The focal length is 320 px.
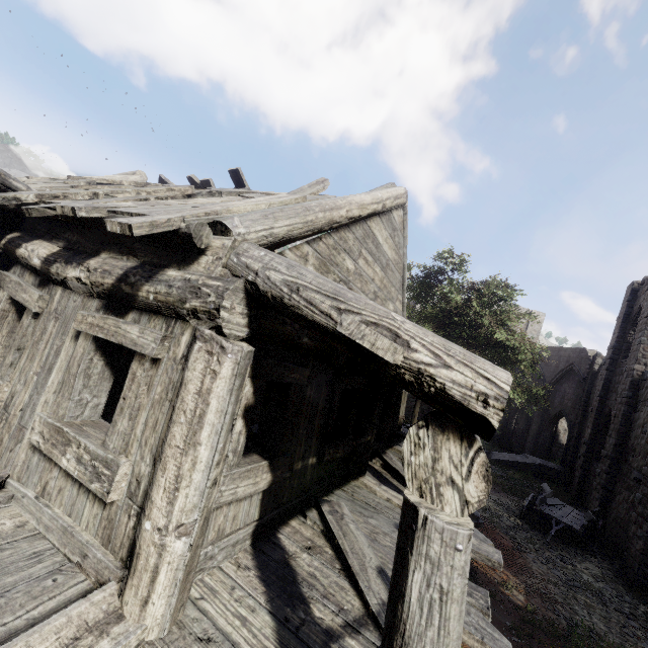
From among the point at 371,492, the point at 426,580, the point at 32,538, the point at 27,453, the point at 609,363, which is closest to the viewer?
the point at 426,580

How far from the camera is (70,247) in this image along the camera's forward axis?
4.07 m

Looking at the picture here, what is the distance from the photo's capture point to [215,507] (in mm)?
3068

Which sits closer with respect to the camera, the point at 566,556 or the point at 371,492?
the point at 371,492

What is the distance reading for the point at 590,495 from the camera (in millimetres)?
17250

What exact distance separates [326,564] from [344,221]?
4.52m

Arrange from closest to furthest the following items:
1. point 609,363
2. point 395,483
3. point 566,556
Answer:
point 395,483 → point 566,556 → point 609,363

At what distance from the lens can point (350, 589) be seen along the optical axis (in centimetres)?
362

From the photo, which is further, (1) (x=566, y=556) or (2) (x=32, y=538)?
(1) (x=566, y=556)

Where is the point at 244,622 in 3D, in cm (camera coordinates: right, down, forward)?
(-68, 257, 279)

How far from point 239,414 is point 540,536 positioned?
14572 mm

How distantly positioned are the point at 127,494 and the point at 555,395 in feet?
104

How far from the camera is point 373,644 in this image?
303 cm

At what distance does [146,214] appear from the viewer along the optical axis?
305 centimetres

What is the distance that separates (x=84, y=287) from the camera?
365 cm

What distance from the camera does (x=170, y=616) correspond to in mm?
2416

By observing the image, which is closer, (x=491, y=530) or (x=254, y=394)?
(x=254, y=394)

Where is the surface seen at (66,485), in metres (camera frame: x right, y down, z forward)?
(-2.47, 1.55, 3.10)

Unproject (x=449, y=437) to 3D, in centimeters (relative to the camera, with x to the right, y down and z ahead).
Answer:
(80, 73, 208)

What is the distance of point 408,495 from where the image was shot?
2.02 m

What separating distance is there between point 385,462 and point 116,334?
7.20m

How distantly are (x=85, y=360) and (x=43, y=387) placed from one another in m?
0.79

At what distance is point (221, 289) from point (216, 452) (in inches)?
52.3
